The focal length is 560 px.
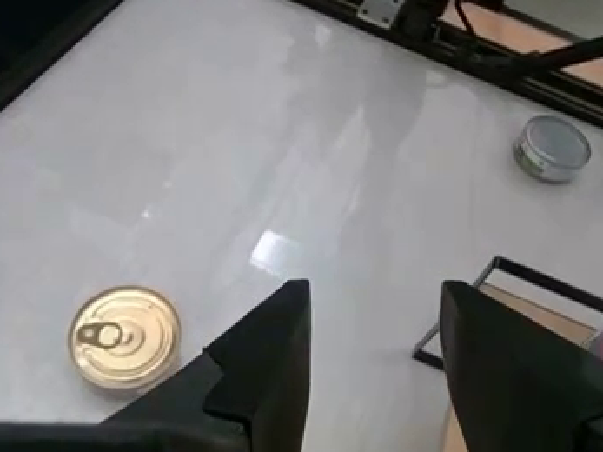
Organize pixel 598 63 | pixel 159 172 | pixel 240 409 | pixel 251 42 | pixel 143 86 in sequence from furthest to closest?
pixel 598 63
pixel 251 42
pixel 143 86
pixel 159 172
pixel 240 409

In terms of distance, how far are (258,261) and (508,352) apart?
487 mm

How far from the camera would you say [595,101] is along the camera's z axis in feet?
2.60

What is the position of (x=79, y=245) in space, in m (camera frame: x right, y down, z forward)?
(-0.207, 0.018, 0.530)

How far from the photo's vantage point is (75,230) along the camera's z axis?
1.765 feet

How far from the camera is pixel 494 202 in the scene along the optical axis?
65.5 centimetres

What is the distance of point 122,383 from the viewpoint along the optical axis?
0.43m

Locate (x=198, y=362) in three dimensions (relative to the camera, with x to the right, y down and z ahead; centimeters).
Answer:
(-1.3, 1.7, 7.3)

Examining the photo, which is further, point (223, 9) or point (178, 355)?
point (223, 9)

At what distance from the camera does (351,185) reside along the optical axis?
2.072 ft

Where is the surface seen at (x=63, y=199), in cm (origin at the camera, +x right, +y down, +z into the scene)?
(-23.2, -2.6, 55.4)

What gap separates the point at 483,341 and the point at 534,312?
13.87 inches

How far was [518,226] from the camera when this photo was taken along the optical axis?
25.24 inches

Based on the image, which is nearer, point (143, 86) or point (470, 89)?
point (143, 86)

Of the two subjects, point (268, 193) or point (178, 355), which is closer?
point (178, 355)

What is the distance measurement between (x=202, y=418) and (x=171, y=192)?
0.54 meters

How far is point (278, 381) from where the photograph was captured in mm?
74

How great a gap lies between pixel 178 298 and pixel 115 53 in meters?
0.33

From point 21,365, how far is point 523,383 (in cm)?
47.8

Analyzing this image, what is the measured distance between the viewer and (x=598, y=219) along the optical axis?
0.67 meters

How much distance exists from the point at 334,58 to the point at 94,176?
1.156 feet

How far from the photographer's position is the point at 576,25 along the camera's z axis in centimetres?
103.9

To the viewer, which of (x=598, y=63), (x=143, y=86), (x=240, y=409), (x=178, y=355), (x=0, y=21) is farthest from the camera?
(x=0, y=21)
